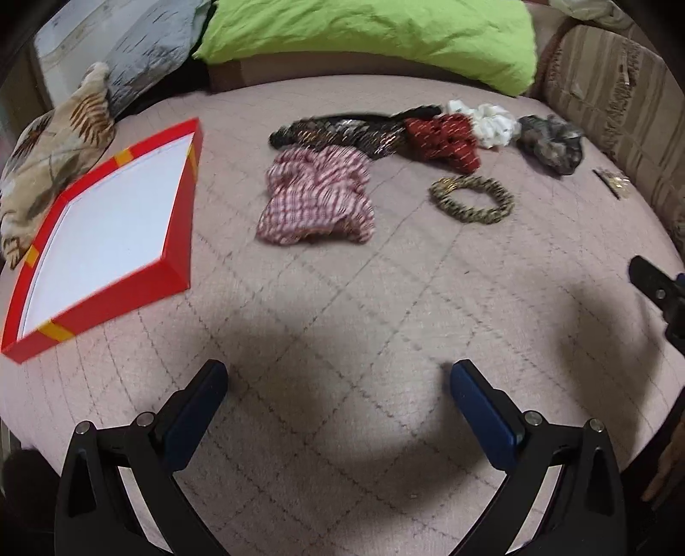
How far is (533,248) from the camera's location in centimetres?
15.5

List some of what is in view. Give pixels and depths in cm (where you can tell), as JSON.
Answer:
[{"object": "dark patterned headband", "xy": [338, 131], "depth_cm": 19.2}, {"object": "white dotted scrunchie", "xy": [487, 122], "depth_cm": 21.9}, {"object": "leopard-print scrunchie", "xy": [470, 199], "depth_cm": 18.5}, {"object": "pink quilted bed cover", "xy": [342, 334], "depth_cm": 12.8}, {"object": "grey sheer scrunchie", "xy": [552, 143]}, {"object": "red-and-white checked scrunchie", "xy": [317, 195], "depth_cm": 13.8}]

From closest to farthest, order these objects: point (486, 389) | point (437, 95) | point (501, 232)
point (486, 389), point (501, 232), point (437, 95)

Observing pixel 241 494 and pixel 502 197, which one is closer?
pixel 241 494

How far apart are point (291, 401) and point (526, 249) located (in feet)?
0.595

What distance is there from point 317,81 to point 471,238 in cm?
43.4

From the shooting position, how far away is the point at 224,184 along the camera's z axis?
0.675ft

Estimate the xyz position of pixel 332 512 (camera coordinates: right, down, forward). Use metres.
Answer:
(-0.003, 0.097, 0.083)

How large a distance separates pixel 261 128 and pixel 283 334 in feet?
0.869

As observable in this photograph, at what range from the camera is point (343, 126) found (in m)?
0.194

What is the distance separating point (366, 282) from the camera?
0.144 meters

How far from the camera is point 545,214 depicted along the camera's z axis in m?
0.177

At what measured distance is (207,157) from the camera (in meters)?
0.239

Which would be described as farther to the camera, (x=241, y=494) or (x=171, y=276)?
(x=171, y=276)

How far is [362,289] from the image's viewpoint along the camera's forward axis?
14.2 cm

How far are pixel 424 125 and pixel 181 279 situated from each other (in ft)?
0.753

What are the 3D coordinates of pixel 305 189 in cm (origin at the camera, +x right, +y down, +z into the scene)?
(-2.0, -5.6, 14.4)

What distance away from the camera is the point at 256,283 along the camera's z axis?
14.6cm
